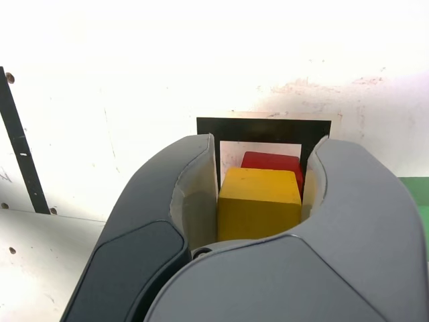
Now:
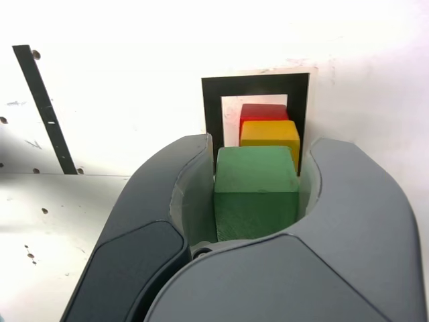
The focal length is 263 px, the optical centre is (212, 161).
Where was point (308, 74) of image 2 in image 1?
[329, 122]
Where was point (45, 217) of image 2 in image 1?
[13, 257]
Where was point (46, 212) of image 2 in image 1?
[14, 252]
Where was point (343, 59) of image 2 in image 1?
[376, 107]
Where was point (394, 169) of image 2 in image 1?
out of view
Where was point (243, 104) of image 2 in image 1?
[246, 152]
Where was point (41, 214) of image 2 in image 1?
[8, 253]
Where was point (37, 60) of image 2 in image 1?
[10, 84]
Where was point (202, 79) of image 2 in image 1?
[198, 119]
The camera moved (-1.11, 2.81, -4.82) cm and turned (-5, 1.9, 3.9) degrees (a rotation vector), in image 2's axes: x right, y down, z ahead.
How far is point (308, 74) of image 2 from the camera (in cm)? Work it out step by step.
In image 1: (329, 122)
Lens distortion: small
Without the rotation = (329, 122) rotated by (5, -1.9, -3.9) degrees = (317, 91)
Parallax in y = 91 - 74 = 17 px
Pixels from centre = 91 - 161 = -70 px
Depth = (focal length × move down - pixels from centre × move ahead) / parallax = (263 × 2.81 - (-70) × (-4.82)) / 17 = (739.03 - 337.4) / 17 = 401.63 / 17 = 23.6 cm
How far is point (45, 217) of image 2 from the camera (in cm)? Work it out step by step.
In image 1: (13, 257)
Lens distortion: small
Without the rotation = (13, 257) rotated by (5, -1.9, -3.9) degrees = (11, 247)
Parallax in x = 11 - 45 = -34 px
Pixels from centre = 11 - 212 = -201 px
Depth = (focal length × move right - pixels from centre × move ahead) / parallax = (263 × (-1.11) - (-201) × (-4.82)) / (-34) = (-291.93 - 968.82) / (-34) = -1260.75 / (-34) = 37.1 cm
